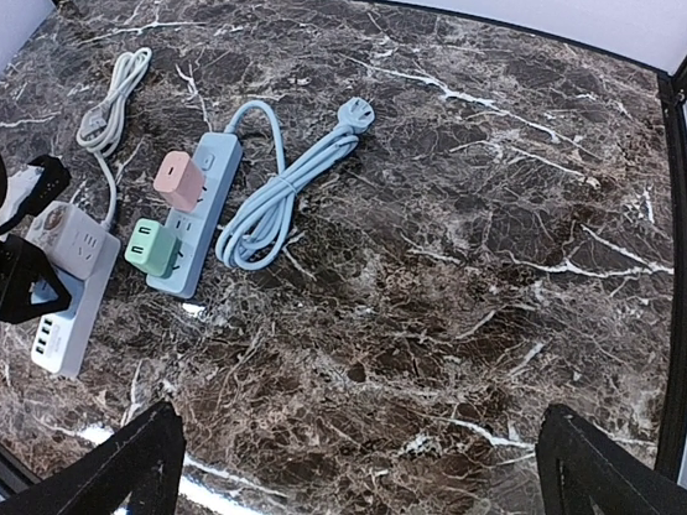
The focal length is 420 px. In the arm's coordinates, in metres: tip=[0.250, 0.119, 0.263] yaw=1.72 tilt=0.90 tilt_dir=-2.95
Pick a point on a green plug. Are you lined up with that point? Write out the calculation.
Green plug: at (151, 246)
Spot straight below the gripper: (379, 418)
Error right in the picture ≈ -0.186 m
Error up in the picture ≈ 0.127 m
Picture right, in the arm's axes = (cos(yaw), sin(yaw)) = (cos(1.72), sin(1.72)) = (-0.149, 0.989)
Picture up, in the arm's axes = (-sin(yaw), cos(yaw)) = (-0.989, -0.149)
Move = error right × picture right + error up × picture up = -0.186 × (-0.149, 0.989) + 0.127 × (-0.989, -0.149) = (-0.098, -0.203) m
New position = tip + move = (0.250, 0.119) + (-0.098, -0.203) = (0.152, -0.084) m
Length of the move = √((-0.098)² + (-0.203)²) = 0.225 m
Lined up (within 0.02 m)? 0.225 ≥ 0.02, so no
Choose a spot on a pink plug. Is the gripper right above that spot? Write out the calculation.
Pink plug: at (177, 178)
Spot straight below the gripper: (379, 418)
Error right in the picture ≈ -0.175 m
Error up in the picture ≈ 0.193 m
Picture right, in the arm's axes = (cos(yaw), sin(yaw)) = (cos(1.72), sin(1.72)) = (-0.149, 0.989)
Picture up, in the arm's axes = (-sin(yaw), cos(yaw)) = (-0.989, -0.149)
Move = error right × picture right + error up × picture up = -0.175 × (-0.149, 0.989) + 0.193 × (-0.989, -0.149) = (-0.165, -0.202) m
New position = tip + move = (0.250, 0.119) + (-0.165, -0.202) = (0.085, -0.083) m
Length of the move = √((-0.165)² + (-0.202)²) = 0.261 m
Lined up (within 0.02 m)? 0.261 ≥ 0.02, so no
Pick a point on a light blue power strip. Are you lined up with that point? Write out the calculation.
Light blue power strip: at (204, 201)
Spot straight below the gripper: (379, 418)
Error right in the picture ≈ -0.164 m
Error up in the picture ≈ 0.193 m
Picture right, in the arm's axes = (cos(yaw), sin(yaw)) = (cos(1.72), sin(1.72)) = (-0.149, 0.989)
Picture up, in the arm's axes = (-sin(yaw), cos(yaw)) = (-0.989, -0.149)
Move = error right × picture right + error up × picture up = -0.164 × (-0.149, 0.989) + 0.193 × (-0.989, -0.149) = (-0.166, -0.191) m
New position = tip + move = (0.250, 0.119) + (-0.166, -0.191) = (0.084, -0.072) m
Length of the move = √((-0.166)² + (-0.191)²) = 0.253 m
Lined up (within 0.02 m)? 0.253 ≥ 0.02, so no
